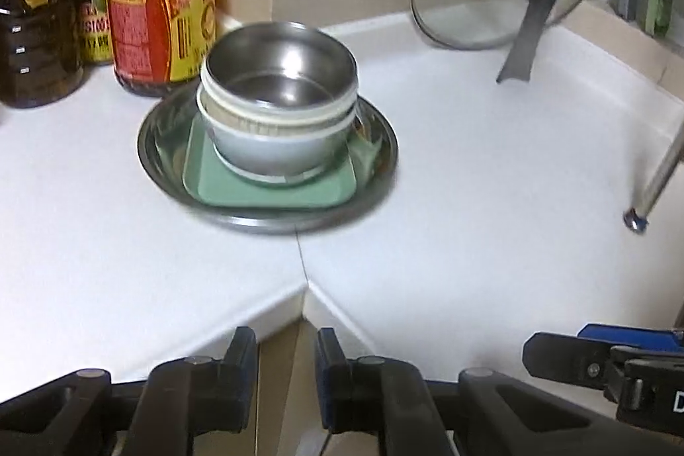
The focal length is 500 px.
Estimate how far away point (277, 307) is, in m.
0.33
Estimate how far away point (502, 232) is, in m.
0.40
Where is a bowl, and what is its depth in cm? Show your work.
Location: (269, 158)
Opposite edges: (210, 136), (342, 146)
Apparent size = √((342 − 210)² + (146 − 136)²) = 132 px
True size ≈ 10.2 cm
Distance from the camera = focal length × true size / apparent size = 500 × 10.2 / 132 = 38.6 cm
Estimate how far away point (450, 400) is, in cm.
9.2
